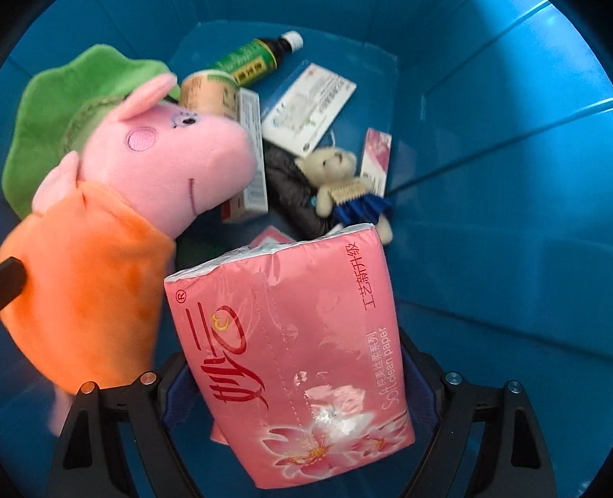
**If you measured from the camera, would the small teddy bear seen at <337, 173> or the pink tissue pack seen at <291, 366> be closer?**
The pink tissue pack, it seems.

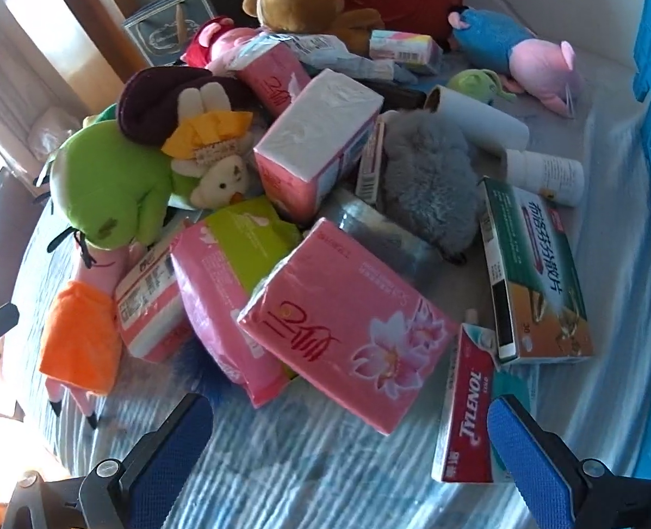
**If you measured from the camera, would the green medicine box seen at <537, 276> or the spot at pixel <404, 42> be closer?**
The green medicine box seen at <537, 276>, it seems.

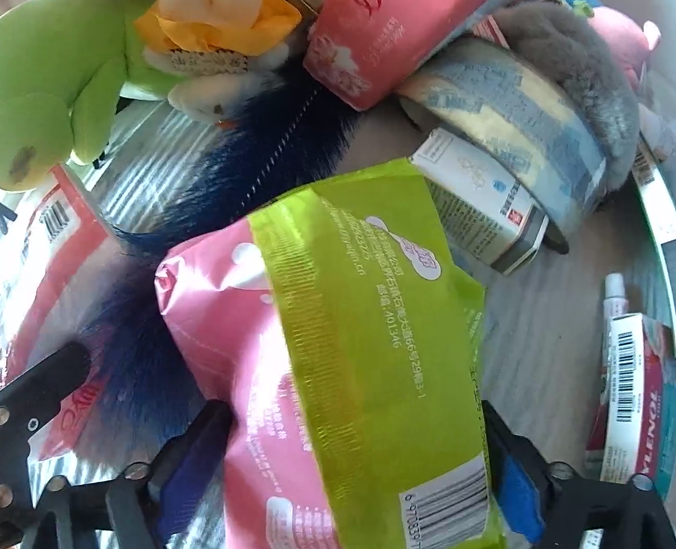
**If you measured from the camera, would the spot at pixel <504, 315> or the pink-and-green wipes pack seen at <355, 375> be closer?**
The pink-and-green wipes pack seen at <355, 375>, it seems.

